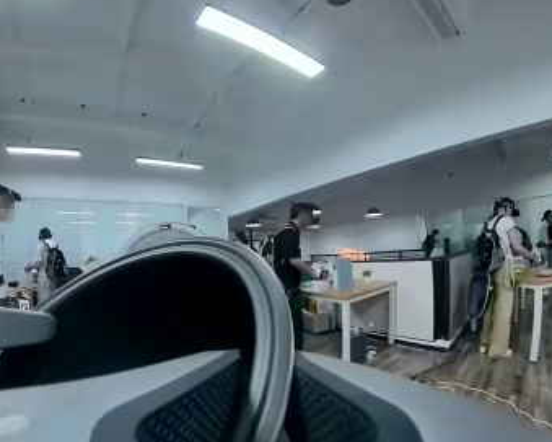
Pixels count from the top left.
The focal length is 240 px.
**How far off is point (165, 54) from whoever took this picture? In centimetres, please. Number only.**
268.3

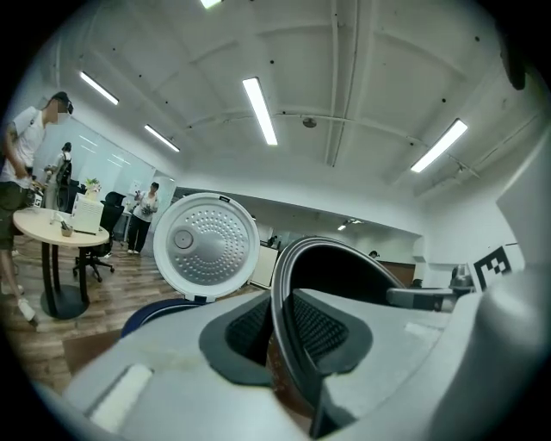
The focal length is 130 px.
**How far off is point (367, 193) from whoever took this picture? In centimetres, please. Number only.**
273.1

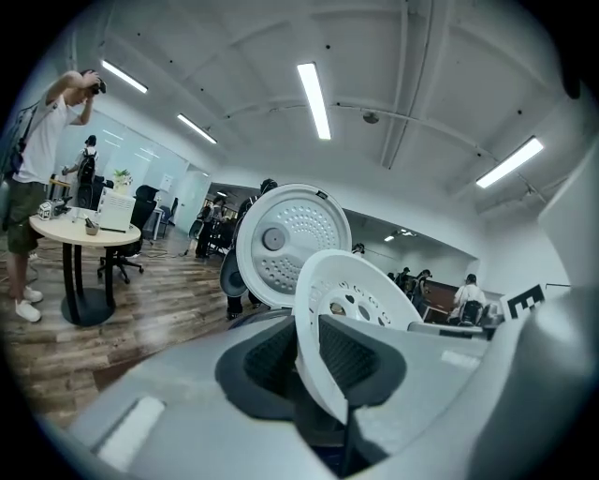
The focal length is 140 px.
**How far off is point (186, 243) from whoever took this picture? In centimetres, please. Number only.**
319.1

